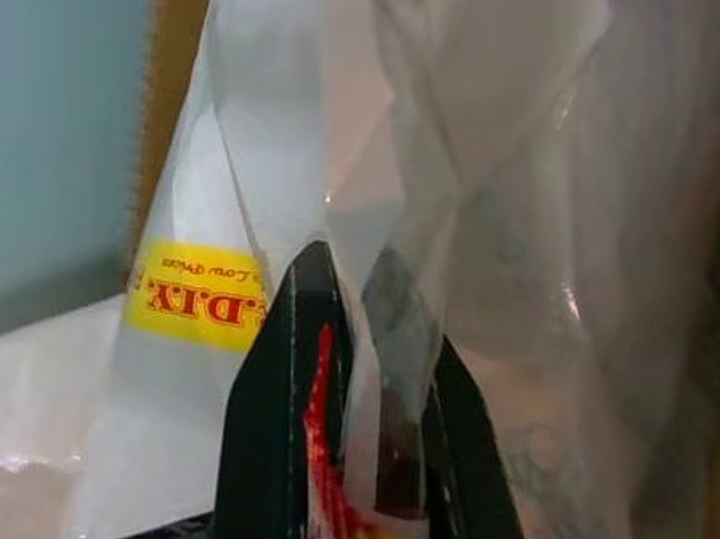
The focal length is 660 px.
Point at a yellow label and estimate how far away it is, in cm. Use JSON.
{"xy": [194, 295], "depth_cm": 11.8}
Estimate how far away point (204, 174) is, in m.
0.121
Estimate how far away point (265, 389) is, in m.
0.072
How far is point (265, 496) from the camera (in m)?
0.064
